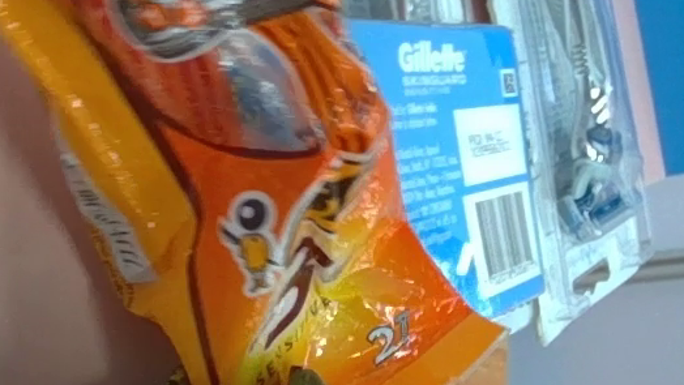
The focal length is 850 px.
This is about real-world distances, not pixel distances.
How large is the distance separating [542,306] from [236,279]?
16.5 cm

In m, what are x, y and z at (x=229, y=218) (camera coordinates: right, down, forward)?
(-0.016, 0.004, 0.117)

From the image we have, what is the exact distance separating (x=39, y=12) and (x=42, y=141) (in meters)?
0.036

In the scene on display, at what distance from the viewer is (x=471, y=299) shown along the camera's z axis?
0.651 feet

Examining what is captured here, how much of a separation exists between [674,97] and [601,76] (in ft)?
0.355

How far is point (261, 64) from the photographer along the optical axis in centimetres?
11.4

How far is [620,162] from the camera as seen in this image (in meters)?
0.298

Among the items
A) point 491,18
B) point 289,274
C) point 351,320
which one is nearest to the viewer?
point 289,274

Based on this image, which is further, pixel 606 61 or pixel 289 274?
pixel 606 61

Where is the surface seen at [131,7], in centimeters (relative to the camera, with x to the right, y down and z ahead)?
(-2.7, -2.3, 10.6)

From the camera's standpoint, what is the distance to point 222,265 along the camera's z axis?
0.118 metres

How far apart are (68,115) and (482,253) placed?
0.122m

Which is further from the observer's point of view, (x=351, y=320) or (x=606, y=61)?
(x=606, y=61)

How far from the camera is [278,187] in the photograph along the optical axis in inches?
4.61

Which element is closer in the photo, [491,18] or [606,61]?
[491,18]

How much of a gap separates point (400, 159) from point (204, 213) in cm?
7.5

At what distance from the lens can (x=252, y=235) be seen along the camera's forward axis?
0.386 feet

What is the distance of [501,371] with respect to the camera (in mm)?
1087

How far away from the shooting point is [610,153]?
29.3 centimetres

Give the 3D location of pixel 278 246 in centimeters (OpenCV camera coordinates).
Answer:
(-0.9, 0.8, 11.9)

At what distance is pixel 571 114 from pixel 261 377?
18.6 cm

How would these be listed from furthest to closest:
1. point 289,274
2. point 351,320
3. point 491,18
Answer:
point 491,18 → point 351,320 → point 289,274

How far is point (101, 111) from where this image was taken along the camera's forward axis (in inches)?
4.33
